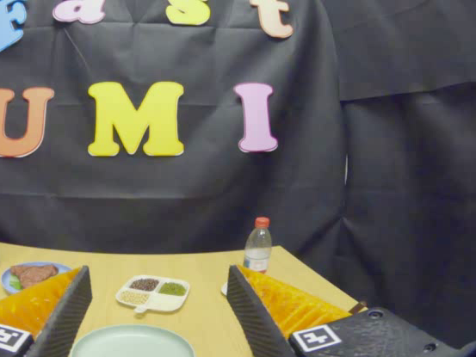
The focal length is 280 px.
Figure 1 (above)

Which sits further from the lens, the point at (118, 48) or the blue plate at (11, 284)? the point at (118, 48)
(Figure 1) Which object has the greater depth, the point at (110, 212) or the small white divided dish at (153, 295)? the point at (110, 212)
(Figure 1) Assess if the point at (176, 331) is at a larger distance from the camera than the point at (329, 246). no
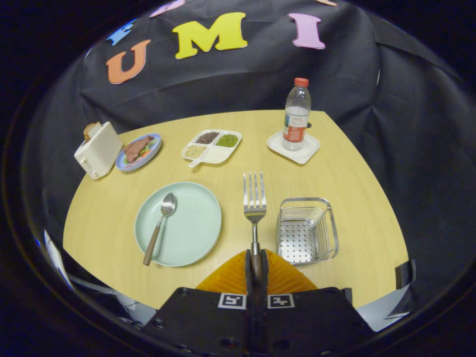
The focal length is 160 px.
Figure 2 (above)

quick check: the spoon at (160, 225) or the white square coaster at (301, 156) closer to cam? the spoon
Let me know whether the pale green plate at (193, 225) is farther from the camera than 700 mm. no
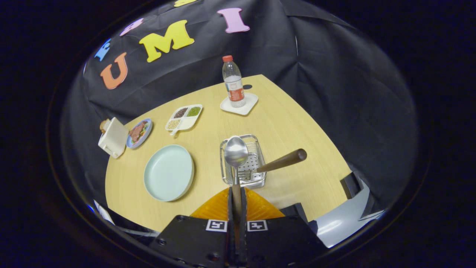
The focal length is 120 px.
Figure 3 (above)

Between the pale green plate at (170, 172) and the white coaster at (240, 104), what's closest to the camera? the pale green plate
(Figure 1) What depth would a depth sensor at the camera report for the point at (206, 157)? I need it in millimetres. approx. 1046 mm
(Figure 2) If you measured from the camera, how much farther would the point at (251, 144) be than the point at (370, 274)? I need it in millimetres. approx. 321 mm
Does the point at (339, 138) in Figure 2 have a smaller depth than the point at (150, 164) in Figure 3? no
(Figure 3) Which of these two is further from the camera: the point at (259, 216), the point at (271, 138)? the point at (271, 138)
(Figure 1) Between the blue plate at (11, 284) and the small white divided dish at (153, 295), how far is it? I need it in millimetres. approx. 357 mm
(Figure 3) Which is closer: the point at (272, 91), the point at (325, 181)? the point at (325, 181)
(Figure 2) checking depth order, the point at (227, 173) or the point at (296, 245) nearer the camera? the point at (296, 245)
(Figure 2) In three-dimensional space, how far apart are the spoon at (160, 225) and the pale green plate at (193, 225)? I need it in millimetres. approx. 74 mm
